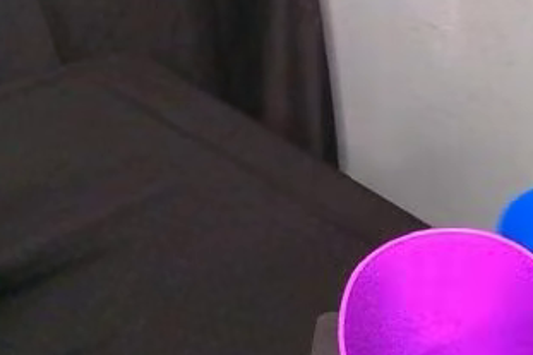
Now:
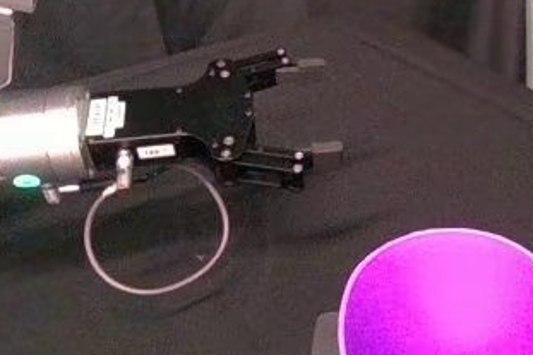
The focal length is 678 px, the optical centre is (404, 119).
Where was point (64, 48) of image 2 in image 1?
out of view
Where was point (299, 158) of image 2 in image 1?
out of view
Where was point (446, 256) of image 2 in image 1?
moved
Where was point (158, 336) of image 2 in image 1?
out of view
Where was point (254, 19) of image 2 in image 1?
out of view
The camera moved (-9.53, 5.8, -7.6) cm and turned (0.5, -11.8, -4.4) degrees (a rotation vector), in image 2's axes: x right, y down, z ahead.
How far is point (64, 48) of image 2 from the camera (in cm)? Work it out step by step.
Same point in image 1: out of view, so can't triangulate
Depth by eye ~ 77.1 cm
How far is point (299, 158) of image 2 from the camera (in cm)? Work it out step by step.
Same point in image 1: out of view, so can't triangulate
Depth by eye ~ 40.2 cm
